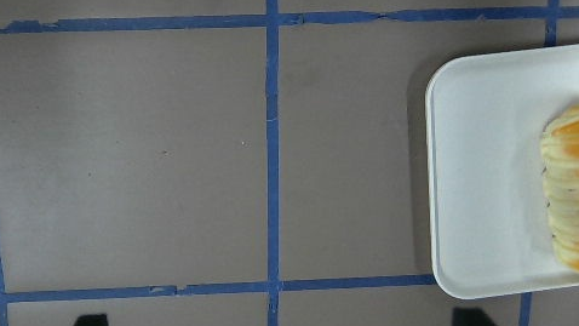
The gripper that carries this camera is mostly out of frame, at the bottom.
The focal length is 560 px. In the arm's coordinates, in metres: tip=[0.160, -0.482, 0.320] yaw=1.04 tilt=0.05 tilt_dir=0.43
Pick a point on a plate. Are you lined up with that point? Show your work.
Plate: at (492, 102)
Going straight down, the gripper lands at: (234, 135)
Gap right in the picture ~ 0.222 m
Gap up in the picture ~ 0.023 m
Picture right, in the arm's axes = (cos(yaw), sin(yaw)) = (cos(1.04), sin(1.04)) = (0.506, 0.862)
Picture up, in the arm's axes = (-sin(yaw), cos(yaw)) = (-0.862, 0.506)
Move = gap right * picture right + gap up * picture up = 0.222 * (0.506, 0.862) + 0.023 * (-0.862, 0.506) = (0.093, 0.203) m
Goal = tip + move = (0.160, -0.482) + (0.093, 0.203) = (0.253, -0.279) m
Length of the move = sqrt(0.093**2 + 0.203**2) = 0.223 m
Lined up (within 0.02 m)? 0.223 >= 0.02, so no
